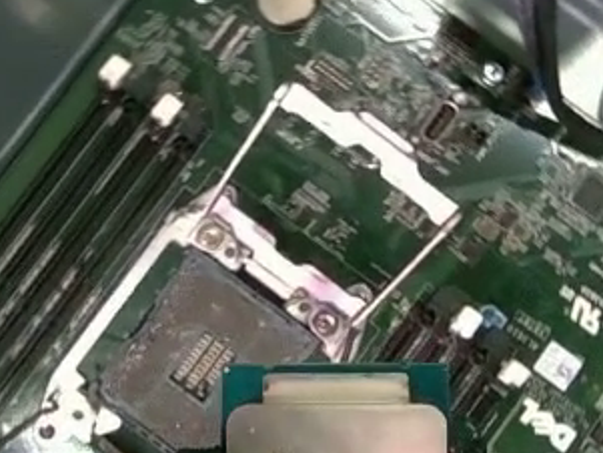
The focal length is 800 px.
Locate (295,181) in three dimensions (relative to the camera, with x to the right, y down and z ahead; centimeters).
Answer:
(-0.2, -1.5, 26.4)

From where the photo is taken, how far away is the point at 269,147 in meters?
0.264

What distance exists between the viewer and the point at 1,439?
0.852 feet

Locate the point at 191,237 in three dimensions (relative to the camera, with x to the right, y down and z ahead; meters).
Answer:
(-0.035, 0.003, 0.256)

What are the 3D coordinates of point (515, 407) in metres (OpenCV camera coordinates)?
(0.070, 0.059, 0.267)

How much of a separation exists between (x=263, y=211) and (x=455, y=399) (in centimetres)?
8.7

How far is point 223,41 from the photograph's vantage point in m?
0.263

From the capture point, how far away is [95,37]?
255 mm

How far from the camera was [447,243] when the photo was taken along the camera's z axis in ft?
0.874

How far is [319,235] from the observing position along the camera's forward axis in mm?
264

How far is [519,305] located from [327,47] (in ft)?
0.352

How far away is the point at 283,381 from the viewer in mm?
159

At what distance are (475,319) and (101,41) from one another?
5.91 inches

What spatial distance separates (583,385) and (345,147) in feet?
0.366

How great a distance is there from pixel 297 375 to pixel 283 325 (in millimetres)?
99

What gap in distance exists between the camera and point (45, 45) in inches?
8.93

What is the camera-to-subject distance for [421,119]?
0.873 feet

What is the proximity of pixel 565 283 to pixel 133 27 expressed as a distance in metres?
0.168
